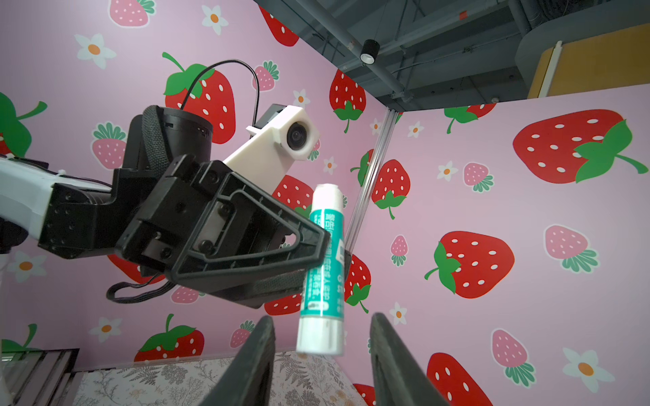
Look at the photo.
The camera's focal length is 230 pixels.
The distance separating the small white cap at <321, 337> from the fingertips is 0.2 inches.
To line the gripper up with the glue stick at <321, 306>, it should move 0.0 inches left and 0.3 inches up.
